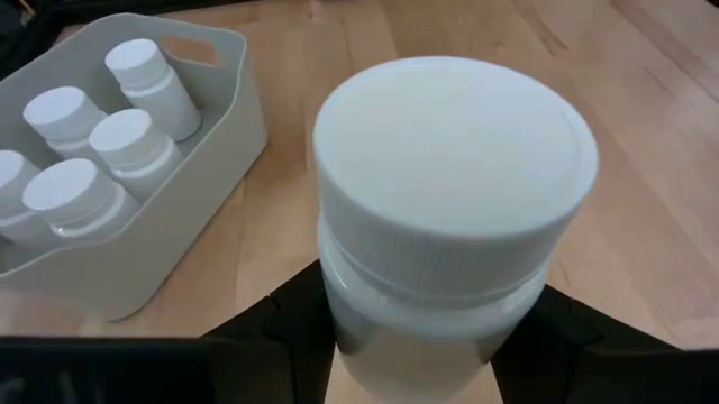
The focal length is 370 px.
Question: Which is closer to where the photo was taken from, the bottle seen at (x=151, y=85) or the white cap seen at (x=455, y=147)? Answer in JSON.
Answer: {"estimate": "white cap"}

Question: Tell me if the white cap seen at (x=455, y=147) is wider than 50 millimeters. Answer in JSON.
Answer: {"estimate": false}

